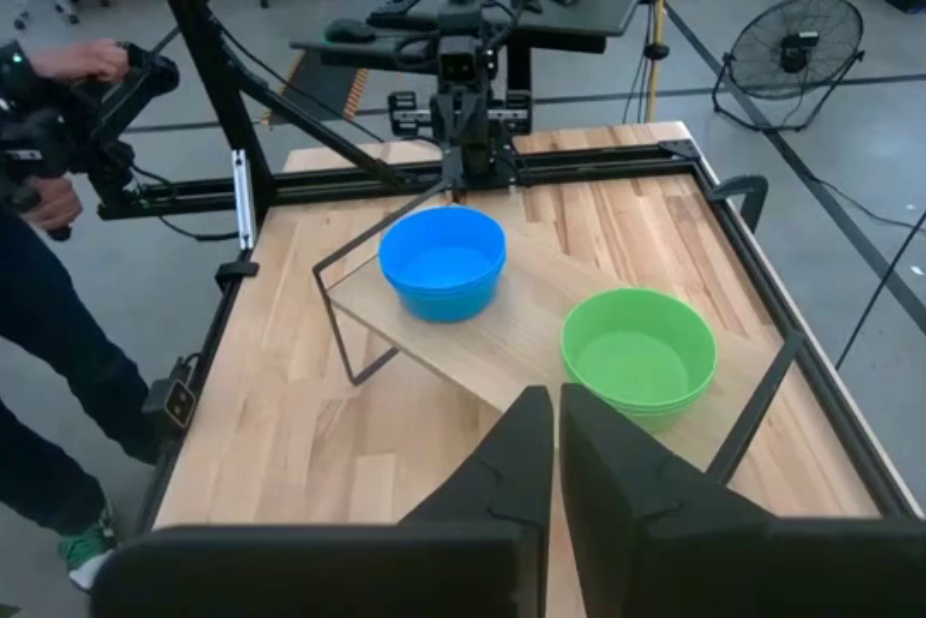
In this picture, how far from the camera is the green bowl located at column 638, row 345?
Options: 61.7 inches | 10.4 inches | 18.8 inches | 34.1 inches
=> 18.8 inches
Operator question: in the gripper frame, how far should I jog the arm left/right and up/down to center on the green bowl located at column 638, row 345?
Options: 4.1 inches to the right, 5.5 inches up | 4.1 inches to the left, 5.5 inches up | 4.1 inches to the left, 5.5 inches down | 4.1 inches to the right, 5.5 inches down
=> 4.1 inches to the right, 5.5 inches down
